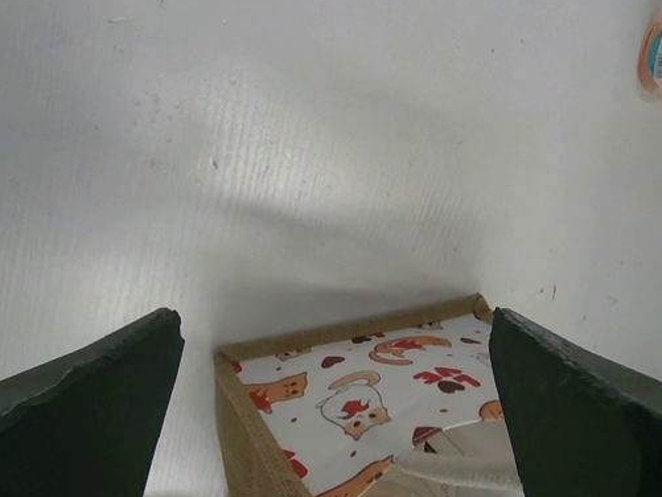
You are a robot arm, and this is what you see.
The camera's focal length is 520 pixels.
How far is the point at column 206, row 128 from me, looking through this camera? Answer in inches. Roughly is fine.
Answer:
About 12 in.
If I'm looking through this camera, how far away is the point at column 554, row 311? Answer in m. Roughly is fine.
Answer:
About 0.47 m.
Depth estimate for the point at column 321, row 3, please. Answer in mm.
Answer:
About 302 mm.
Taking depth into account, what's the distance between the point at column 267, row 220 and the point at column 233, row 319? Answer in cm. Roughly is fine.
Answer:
About 7 cm.
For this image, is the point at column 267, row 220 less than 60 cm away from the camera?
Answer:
Yep.
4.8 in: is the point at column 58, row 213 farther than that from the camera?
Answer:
Yep.
